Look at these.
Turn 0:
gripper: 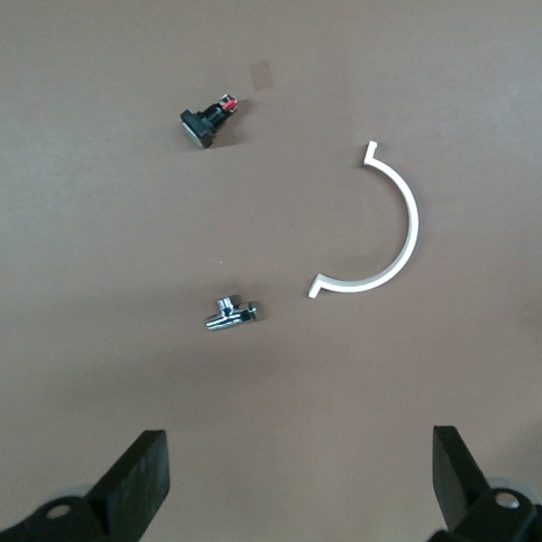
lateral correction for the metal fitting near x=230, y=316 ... left
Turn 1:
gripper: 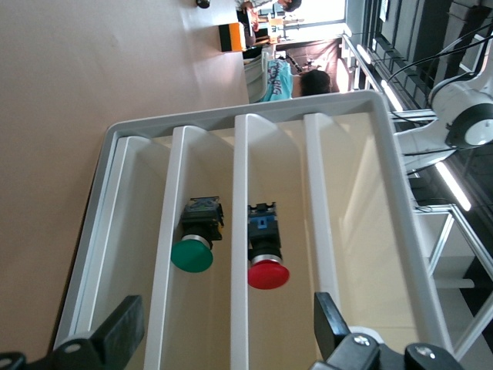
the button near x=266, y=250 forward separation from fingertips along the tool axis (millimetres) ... 92
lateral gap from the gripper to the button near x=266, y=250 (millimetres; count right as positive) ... 25
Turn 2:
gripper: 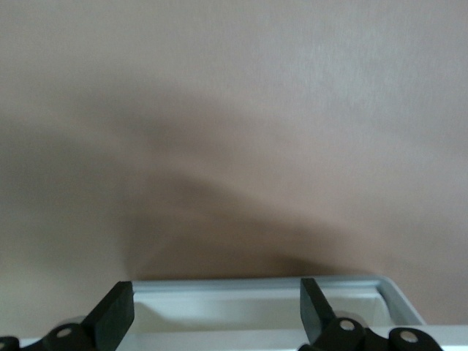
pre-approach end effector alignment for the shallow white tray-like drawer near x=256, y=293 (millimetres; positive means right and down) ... (30, 62)
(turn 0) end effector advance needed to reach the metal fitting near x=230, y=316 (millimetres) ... 378
